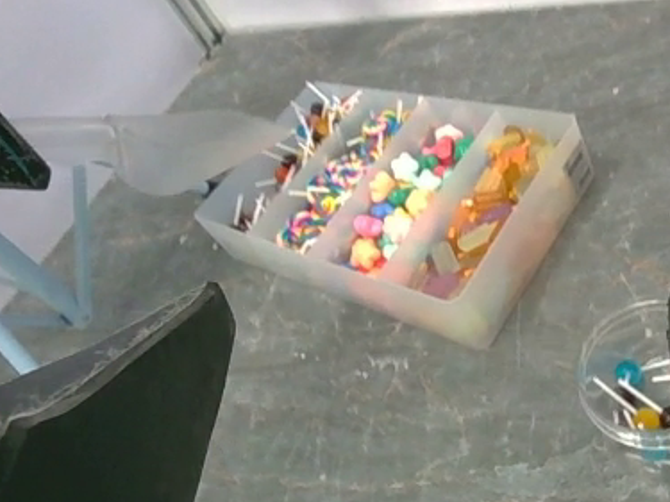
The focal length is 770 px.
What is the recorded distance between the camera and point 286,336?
0.608 meters

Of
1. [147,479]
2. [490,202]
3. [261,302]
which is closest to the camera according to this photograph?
[147,479]

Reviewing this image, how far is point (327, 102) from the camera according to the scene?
701 millimetres

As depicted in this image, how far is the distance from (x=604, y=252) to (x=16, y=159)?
1.170ft

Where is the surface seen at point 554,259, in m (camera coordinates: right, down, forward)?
(0.154, 0.006, 0.525)

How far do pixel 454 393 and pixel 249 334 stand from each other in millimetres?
194

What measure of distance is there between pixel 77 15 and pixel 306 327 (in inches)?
21.58

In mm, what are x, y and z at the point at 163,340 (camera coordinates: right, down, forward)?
(-24, 13, 120)

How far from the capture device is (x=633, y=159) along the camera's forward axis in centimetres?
54.6

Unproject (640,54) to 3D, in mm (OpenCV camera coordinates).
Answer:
(259, -166, 616)

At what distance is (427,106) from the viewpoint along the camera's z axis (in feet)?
2.060

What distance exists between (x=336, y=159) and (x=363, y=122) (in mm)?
43

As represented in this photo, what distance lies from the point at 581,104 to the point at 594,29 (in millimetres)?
104

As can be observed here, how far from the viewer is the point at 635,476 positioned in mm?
405

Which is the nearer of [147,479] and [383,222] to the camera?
[147,479]

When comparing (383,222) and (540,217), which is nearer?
(540,217)

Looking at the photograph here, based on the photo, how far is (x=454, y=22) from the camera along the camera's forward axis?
782mm

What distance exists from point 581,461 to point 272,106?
54.1 cm

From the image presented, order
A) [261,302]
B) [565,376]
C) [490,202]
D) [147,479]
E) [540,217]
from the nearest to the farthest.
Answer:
[147,479], [565,376], [540,217], [490,202], [261,302]

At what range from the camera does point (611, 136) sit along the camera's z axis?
1.875 ft

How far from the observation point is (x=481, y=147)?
1.874ft

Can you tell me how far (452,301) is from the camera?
0.472m
